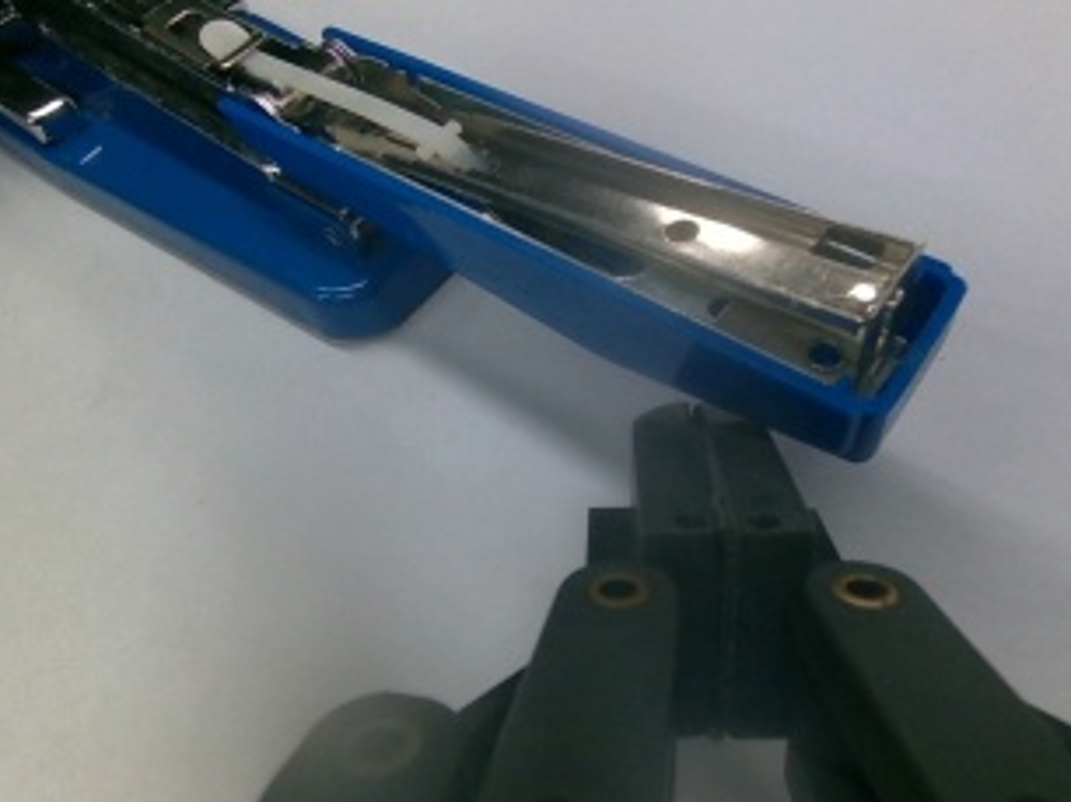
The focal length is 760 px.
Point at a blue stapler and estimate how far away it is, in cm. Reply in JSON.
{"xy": [344, 176], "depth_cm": 11.3}
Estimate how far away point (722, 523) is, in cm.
7.4
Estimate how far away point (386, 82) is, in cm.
12.0
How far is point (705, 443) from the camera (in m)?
0.09
